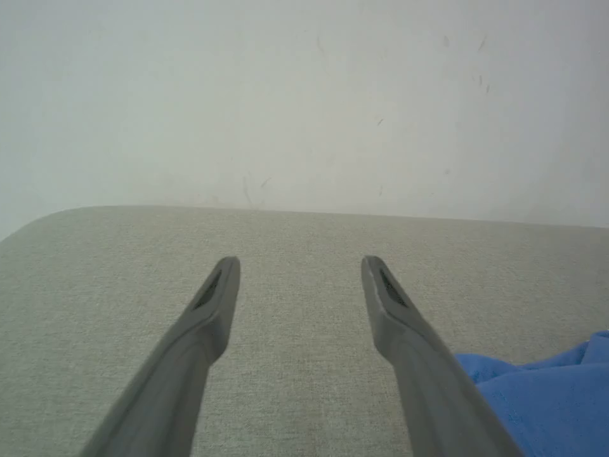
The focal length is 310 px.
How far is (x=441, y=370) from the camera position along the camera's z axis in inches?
2.62

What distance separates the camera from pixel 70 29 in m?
0.46

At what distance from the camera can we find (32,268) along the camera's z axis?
1.063ft

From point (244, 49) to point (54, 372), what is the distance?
1.556 ft

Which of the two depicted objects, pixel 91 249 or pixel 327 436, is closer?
pixel 327 436

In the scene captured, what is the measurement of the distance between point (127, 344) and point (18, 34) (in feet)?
1.75

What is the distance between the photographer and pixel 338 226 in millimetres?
429

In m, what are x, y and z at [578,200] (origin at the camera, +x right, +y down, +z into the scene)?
(0.614, -0.061, 0.664)

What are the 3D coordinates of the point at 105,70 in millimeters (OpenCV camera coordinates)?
(-318, -252, 492)

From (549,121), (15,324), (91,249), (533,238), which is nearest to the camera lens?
(15,324)

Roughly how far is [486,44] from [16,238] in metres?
0.73

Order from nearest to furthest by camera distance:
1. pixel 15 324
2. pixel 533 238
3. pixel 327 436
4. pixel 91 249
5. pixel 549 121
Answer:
1. pixel 327 436
2. pixel 15 324
3. pixel 91 249
4. pixel 533 238
5. pixel 549 121

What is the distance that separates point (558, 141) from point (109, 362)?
79.0 centimetres

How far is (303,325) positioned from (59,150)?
0.57m

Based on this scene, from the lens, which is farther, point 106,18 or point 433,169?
point 433,169

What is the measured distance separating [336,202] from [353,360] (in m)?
0.44

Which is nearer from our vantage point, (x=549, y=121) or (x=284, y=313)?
(x=284, y=313)

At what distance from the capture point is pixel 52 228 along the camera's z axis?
0.39 metres

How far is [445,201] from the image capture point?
2.144 feet

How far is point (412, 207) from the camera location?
0.66m

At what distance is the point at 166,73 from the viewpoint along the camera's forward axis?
49.9 centimetres

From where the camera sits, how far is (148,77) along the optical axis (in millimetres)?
501

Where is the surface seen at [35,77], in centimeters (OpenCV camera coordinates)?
(-43.3, -24.3, 48.9)
